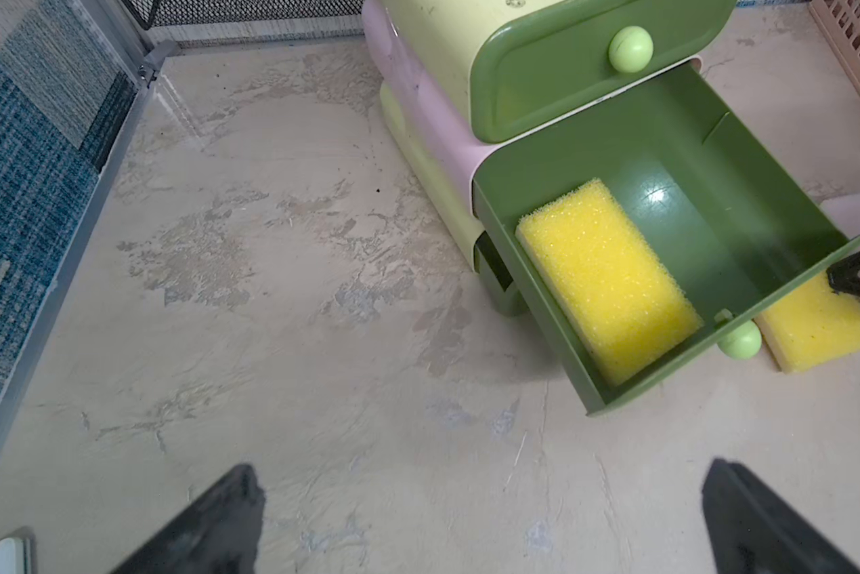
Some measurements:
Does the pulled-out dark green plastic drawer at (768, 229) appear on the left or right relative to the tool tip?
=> Right.
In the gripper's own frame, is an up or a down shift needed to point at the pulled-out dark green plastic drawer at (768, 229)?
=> Down.
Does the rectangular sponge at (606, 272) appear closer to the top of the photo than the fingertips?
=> Yes.
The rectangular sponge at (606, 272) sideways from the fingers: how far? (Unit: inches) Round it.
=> 3 in to the right.
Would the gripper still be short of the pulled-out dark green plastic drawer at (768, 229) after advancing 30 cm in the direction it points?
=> No.
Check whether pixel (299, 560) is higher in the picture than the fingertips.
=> No.
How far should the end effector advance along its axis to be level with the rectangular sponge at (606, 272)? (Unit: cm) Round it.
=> 18 cm.
